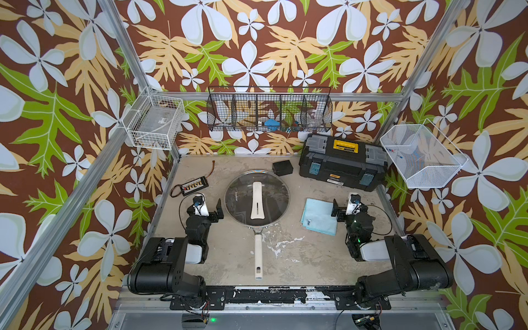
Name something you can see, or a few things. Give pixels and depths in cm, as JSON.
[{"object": "black base rail", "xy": [343, 297], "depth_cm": 75.6}, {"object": "black wire basket", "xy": [257, 108], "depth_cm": 98.6}, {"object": "blue object in basket", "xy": [272, 124], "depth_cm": 96.4}]
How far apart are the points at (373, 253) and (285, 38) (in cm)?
82.3
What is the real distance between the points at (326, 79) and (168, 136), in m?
0.72
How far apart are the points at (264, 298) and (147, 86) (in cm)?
101.5
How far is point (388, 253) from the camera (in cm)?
51.5
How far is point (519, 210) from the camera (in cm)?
51.8
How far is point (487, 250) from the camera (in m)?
0.59
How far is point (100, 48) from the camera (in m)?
0.68
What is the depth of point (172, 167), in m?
1.24
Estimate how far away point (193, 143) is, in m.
1.21
